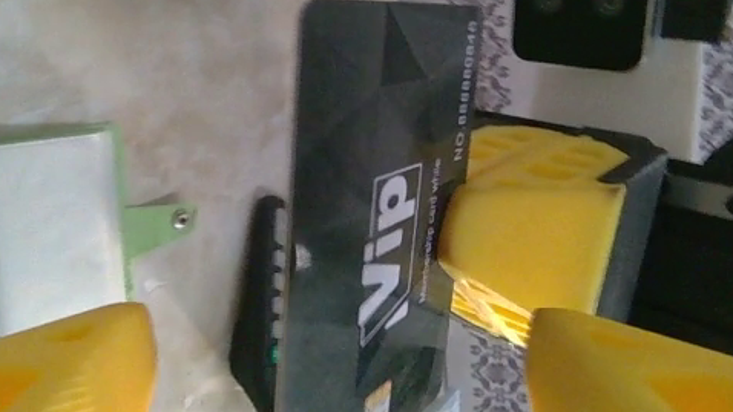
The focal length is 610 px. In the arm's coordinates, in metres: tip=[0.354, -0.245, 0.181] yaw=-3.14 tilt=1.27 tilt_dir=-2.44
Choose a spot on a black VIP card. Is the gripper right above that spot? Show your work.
Black VIP card: at (367, 189)
Where the gripper would land: (336, 336)
Gap right in the image ≈ -0.002 m
Gap up in the image ≈ 0.023 m
Image right, in the arm's axes = (cos(yaw), sin(yaw)) = (cos(-3.14), sin(-3.14)) = (-1.000, -0.002)
Image up, in the arm's axes = (-sin(yaw), cos(yaw)) = (0.002, -1.000)
Move = gap right × image right + gap up × image up = -0.002 × (-1.000, -0.002) + 0.023 × (0.002, -1.000) = (0.002, -0.023) m
New position = tip + move = (0.354, -0.245) + (0.002, -0.023) = (0.356, -0.268) m
Length of the move = √(0.002² + (-0.023)²) = 0.023 m
Lined up (within 0.02 m)? 0.023 ≥ 0.02, so no
